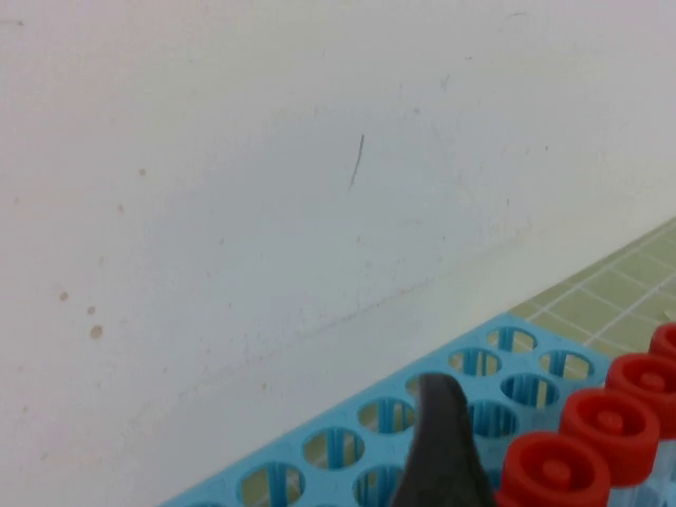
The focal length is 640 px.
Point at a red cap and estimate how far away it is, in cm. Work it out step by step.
Pixel: (550, 469)
Edges: (503, 469), (607, 469)
Span in pixels = 607 - 503 = 104 px
Real span ≈ 3.1 cm
Depth = focal length * real span / span in pixels = 640 * 3.1 / 104 = 19.1 cm
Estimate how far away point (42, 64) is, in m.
0.203
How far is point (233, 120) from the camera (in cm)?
25.4
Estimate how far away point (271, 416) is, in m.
0.328
